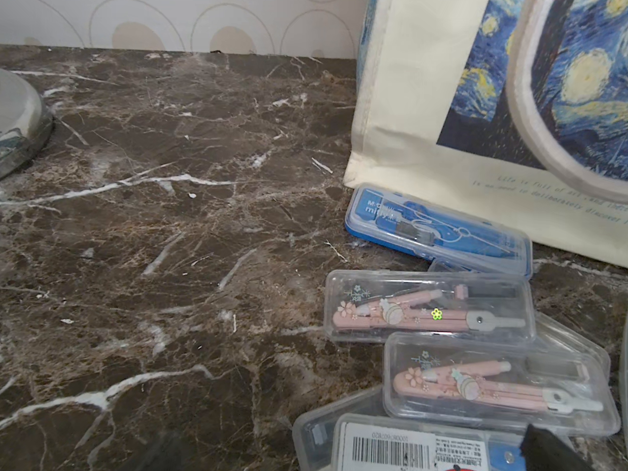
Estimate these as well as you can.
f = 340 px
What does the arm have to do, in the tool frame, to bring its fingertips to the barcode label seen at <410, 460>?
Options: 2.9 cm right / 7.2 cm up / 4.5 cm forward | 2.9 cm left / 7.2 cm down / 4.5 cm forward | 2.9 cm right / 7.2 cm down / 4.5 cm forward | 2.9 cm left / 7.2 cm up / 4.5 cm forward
2.9 cm right / 7.2 cm down / 4.5 cm forward
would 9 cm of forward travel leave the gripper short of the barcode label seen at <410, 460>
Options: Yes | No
No
